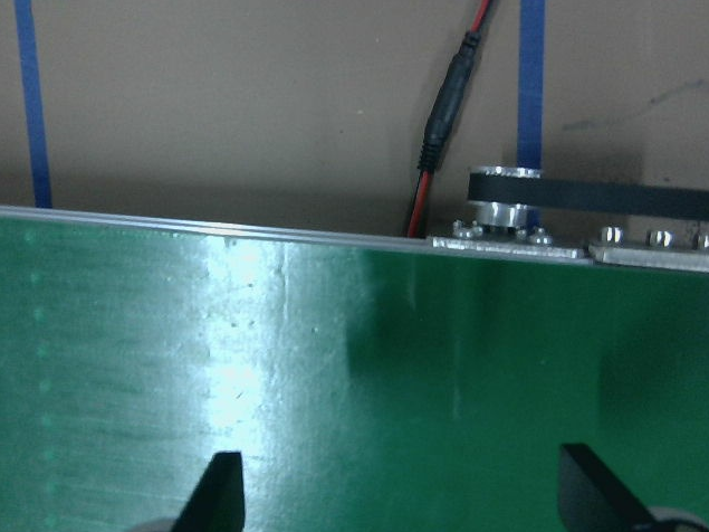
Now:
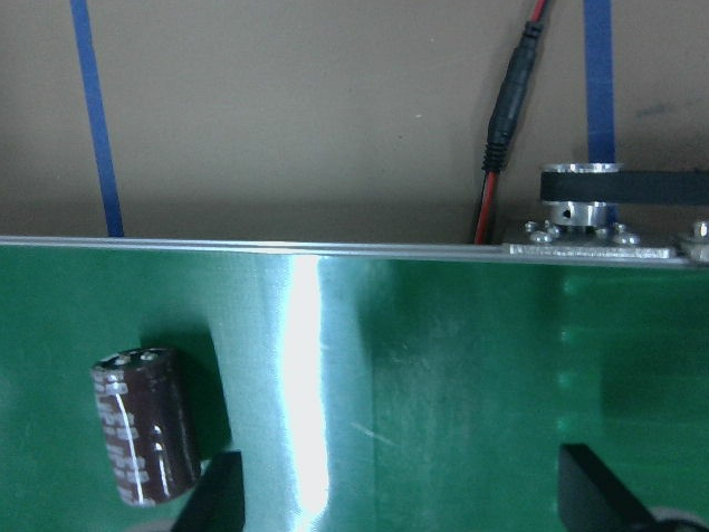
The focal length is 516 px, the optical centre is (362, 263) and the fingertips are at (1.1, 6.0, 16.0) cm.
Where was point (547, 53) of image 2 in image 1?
[484, 62]
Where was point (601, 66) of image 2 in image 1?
[533, 79]
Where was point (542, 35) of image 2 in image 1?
[479, 45]
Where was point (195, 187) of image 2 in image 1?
[132, 166]
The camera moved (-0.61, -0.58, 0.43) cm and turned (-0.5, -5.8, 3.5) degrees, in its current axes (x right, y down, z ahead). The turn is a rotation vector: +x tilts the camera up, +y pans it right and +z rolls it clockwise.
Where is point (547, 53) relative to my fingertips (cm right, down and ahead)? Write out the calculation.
Same point in image 1: (484, 62)
Lens distortion: small
Without the rotation = (484, 62) rotated by (0.5, 5.8, -3.5) degrees = (528, 42)
Shift in x = 528 - 547 = -19 px
Pixels from centre = 528 - 362 = 166 px
Depth = (focal length · move right - pixels from centre · move ahead) / shift = (516 · (-0.61) - 166 · 0.43) / (-19) = (-314.76 - 71.38) / (-19) = -386.14 / (-19) = 20.3 cm
Right of the camera = (x - centre x) · depth / focal length = (547 - 362) · 20.3 / 516 = 7.3 cm
Down from the camera = (y - centre y) · depth / focal length = (53 - 263) · 20.3 / 516 = -8.3 cm
From the fingertips = (right, down, depth) - fingertips = (7.3, -8.3, 20.3) - (1.1, 6.0, 16.0) = (6.2, -14.3, 4.3) cm
Between the fingers? no
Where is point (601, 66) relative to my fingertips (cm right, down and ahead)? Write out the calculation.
Same point in image 1: (533, 79)
Lens distortion: small
Without the rotation = (533, 79) rotated by (0.5, 5.8, -3.5) degrees = (581, 54)
Shift in x = 581 - 601 = -20 px
Pixels from centre = 581 - 362 = 219 px
Depth = (focal length · move right - pixels from centre · move ahead) / shift = (516 · (-0.61) - 219 · 0.43) / (-20) = (-314.76 - 94.17) / (-20) = -408.93 / (-20) = 20.4 cm
Right of the camera = (x - centre x) · depth / focal length = (601 - 362) · 20.4 / 516 = 9.4 cm
Down from the camera = (y - centre y) · depth / focal length = (66 - 263) · 20.4 / 516 = -7.8 cm
From the fingertips = (right, down, depth) - fingertips = (9.4, -7.8, 20.4) - (1.1, 6.0, 16.0) = (8.3, -13.8, 4.4) cm
Between the fingers? no
